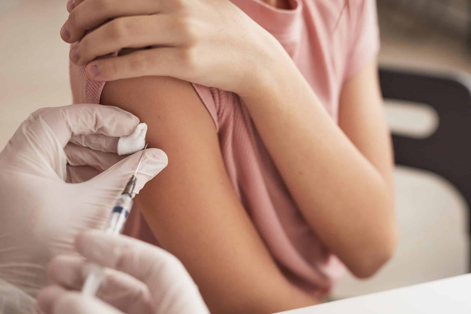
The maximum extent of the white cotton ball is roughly 2.7 cm.
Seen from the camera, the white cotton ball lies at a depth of 42.3 cm.
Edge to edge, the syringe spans 0.8 cm.
